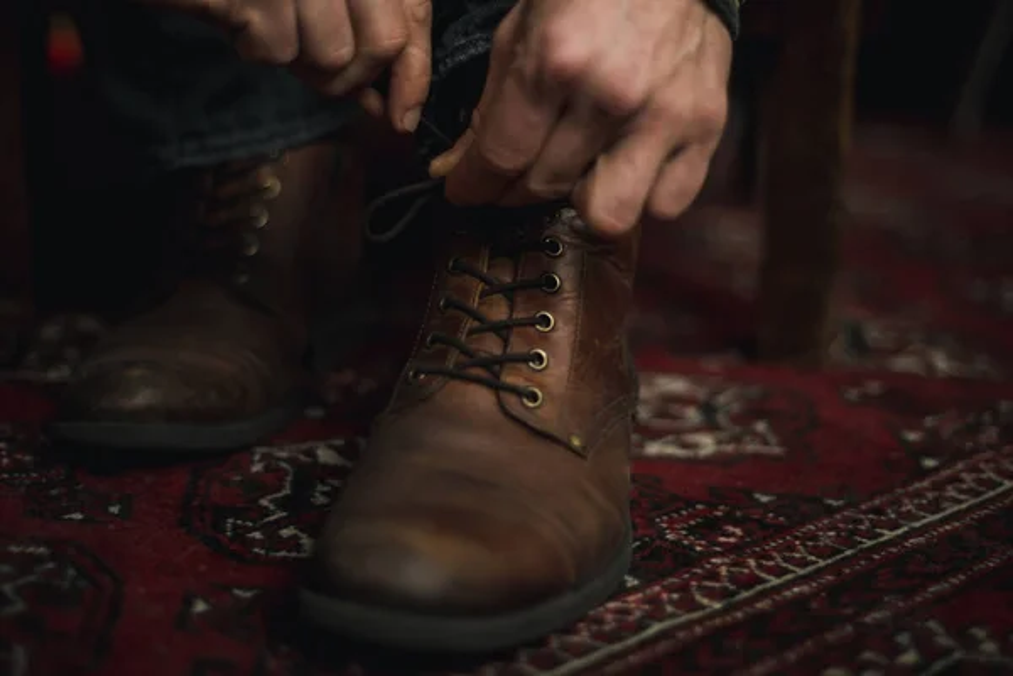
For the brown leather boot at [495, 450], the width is 10cm.
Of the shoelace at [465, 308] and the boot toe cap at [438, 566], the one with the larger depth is the shoelace.
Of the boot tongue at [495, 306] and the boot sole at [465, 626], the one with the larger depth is the boot tongue.
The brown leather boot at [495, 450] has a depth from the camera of 57cm.
